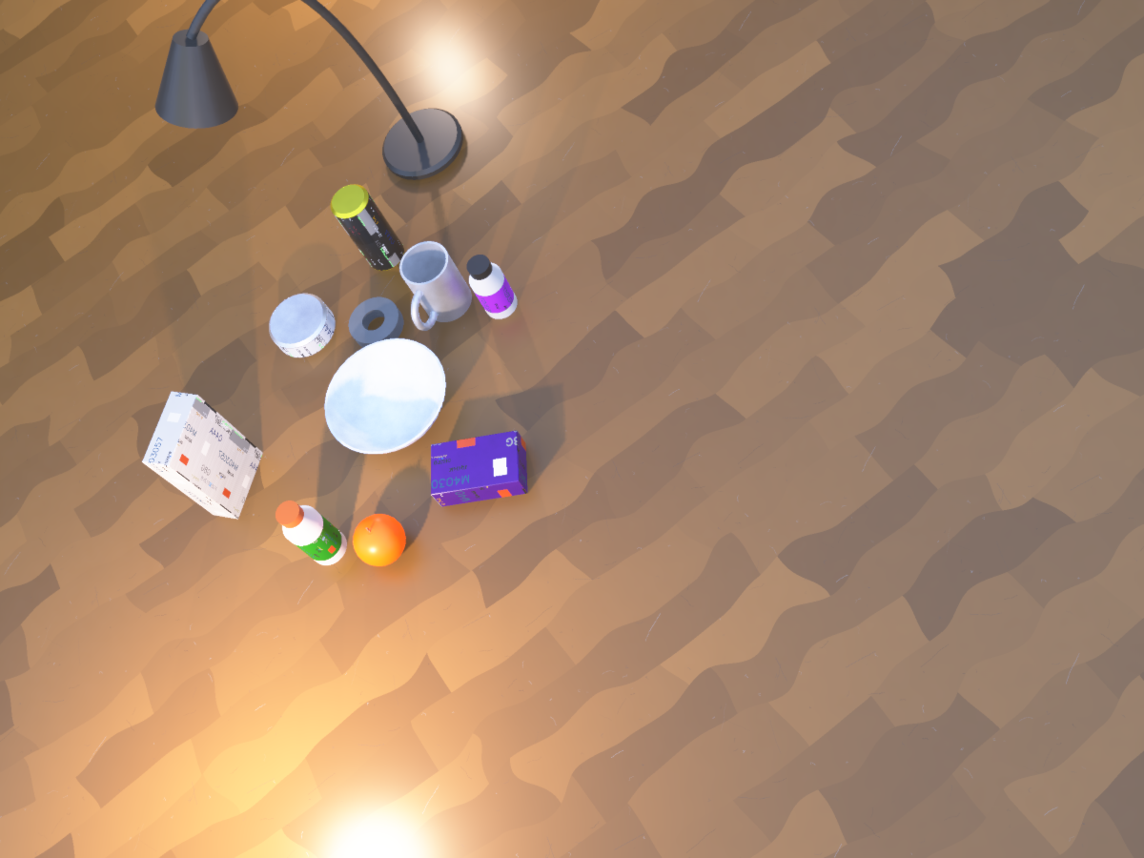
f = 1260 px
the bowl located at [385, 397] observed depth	1.64 m.
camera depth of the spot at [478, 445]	1.53 m.
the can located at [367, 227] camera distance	1.65 m.
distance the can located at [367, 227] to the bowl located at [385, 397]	0.22 m.
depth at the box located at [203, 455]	1.54 m.
